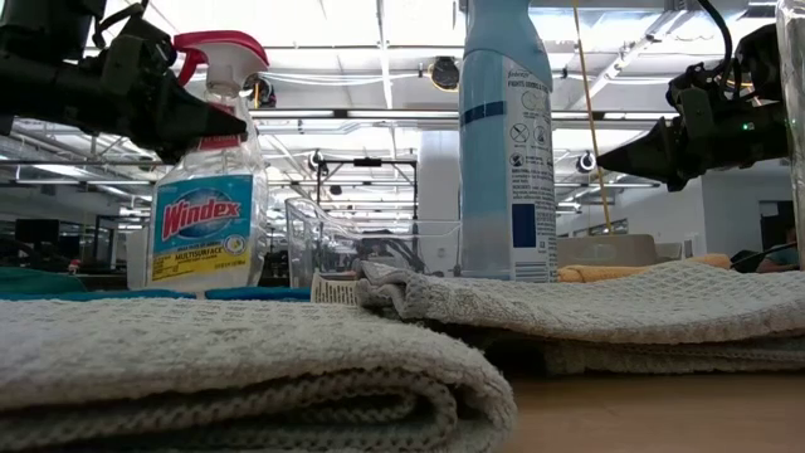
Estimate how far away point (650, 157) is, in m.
0.457
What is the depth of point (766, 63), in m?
0.418
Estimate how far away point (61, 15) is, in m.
0.364
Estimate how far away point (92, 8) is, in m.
0.393
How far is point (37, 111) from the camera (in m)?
0.361
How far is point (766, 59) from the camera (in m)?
0.418
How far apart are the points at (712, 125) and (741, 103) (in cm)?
9.3
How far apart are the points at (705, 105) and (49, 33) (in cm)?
59.6
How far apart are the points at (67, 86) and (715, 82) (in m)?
0.616
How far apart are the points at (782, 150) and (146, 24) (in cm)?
62.9
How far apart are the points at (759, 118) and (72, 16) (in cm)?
66.1
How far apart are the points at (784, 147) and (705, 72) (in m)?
0.106
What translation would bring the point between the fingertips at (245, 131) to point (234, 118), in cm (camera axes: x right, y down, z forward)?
-0.4, -0.8, -1.9
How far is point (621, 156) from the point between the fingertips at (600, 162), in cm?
2.5
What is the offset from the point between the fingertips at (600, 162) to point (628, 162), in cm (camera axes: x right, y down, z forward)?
1.9, 0.4, -2.5
